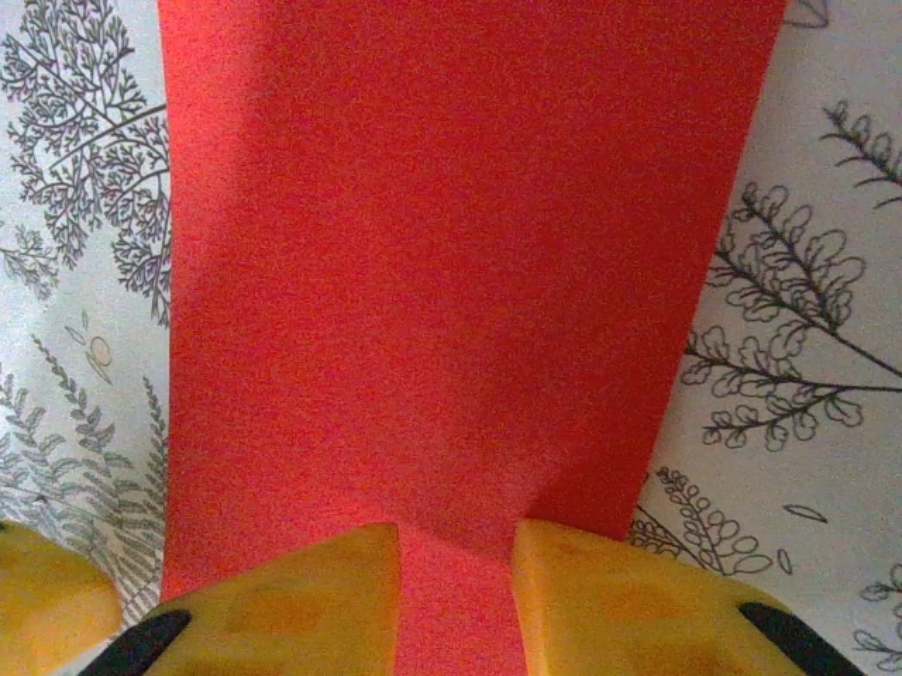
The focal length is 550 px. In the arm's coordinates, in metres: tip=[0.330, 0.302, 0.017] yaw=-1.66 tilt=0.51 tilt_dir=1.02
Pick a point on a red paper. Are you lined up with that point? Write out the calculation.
Red paper: pixel (448, 210)
Spot straight below the gripper: (467, 540)
Offset right in the picture ≈ -0.002 m
Offset up in the picture ≈ 0.056 m
Picture right, in the arm's axes = (cos(yaw), sin(yaw)) = (cos(-1.66), sin(-1.66)) = (-0.089, -0.996)
Picture up, in the arm's axes = (-sin(yaw), cos(yaw)) = (0.996, -0.089)
Move = offset right * picture right + offset up * picture up = -0.002 * (-0.089, -0.996) + 0.056 * (0.996, -0.089) = (0.056, -0.003) m
New position = tip + move = (0.330, 0.302) + (0.056, -0.003) = (0.386, 0.299) m
Length of the move = sqrt(0.056^2 + (-0.003)^2) = 0.056 m
Lined up (within 0.02 m)? 0.056 >= 0.02, so no
